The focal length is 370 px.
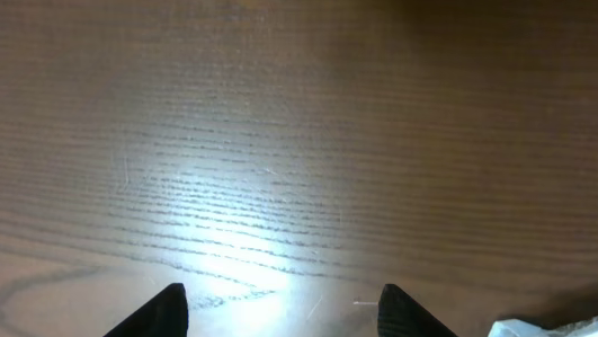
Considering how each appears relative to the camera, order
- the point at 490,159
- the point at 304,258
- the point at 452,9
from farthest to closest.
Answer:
the point at 304,258 → the point at 490,159 → the point at 452,9

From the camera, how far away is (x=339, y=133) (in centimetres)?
19.4

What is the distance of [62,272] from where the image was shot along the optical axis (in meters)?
0.224

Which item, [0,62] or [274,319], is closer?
[0,62]

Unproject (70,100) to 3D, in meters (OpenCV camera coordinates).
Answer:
(-0.123, -0.036, 0.191)

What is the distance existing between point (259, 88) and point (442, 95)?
3.62 inches

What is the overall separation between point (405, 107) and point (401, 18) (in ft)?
0.139

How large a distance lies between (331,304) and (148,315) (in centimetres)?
17.1

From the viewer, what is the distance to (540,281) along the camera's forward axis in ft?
0.714

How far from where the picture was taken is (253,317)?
0.231 meters

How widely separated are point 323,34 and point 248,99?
1.94 inches

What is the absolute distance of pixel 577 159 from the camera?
7.70 inches

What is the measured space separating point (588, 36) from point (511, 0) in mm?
41

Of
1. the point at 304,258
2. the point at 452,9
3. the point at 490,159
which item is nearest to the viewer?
the point at 452,9

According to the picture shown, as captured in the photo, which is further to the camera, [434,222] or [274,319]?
[274,319]

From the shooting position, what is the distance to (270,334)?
23.4 centimetres

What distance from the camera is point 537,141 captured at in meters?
0.193

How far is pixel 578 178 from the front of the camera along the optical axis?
199 mm

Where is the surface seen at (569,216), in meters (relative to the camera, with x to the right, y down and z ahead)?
(0.148, 0.027, 0.205)

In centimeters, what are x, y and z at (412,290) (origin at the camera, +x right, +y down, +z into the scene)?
(6.8, 7.4, 22.2)

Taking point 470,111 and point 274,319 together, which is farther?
point 274,319

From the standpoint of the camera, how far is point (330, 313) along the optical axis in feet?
0.749
